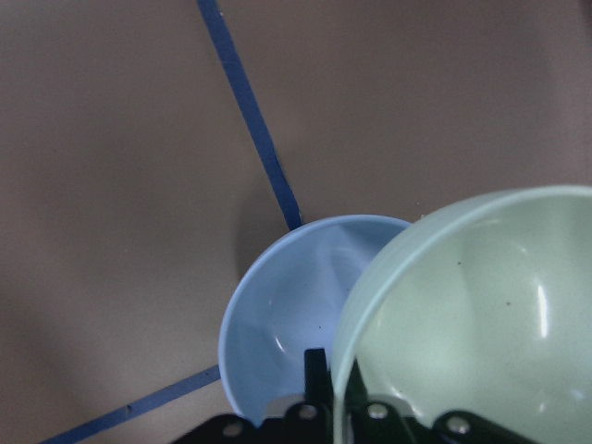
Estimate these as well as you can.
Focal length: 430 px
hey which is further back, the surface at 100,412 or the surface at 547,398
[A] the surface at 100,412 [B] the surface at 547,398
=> A
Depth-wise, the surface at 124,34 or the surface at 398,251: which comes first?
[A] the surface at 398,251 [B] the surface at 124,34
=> A
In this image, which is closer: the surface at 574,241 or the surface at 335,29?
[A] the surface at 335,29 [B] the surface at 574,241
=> B
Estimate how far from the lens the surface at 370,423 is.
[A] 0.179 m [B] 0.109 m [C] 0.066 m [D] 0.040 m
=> B
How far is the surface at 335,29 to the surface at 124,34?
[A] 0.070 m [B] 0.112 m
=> B
